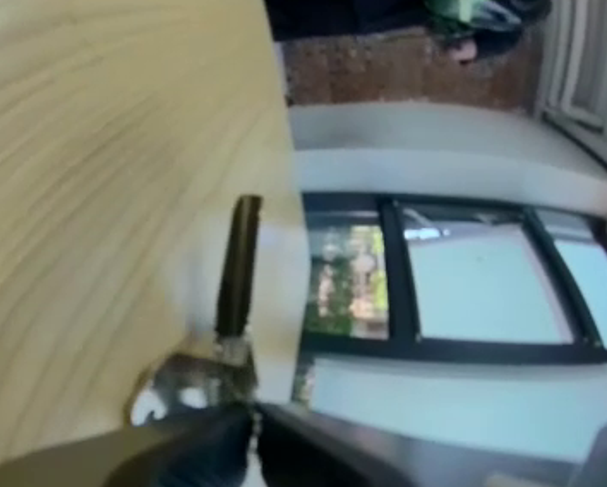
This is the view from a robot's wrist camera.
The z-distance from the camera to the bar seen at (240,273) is 13.8cm.
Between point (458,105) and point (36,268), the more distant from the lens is point (458,105).
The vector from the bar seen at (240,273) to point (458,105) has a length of 271.9cm.
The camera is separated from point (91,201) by 7.4cm.
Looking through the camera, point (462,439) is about 66.2cm away.
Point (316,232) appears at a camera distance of 160.7cm.
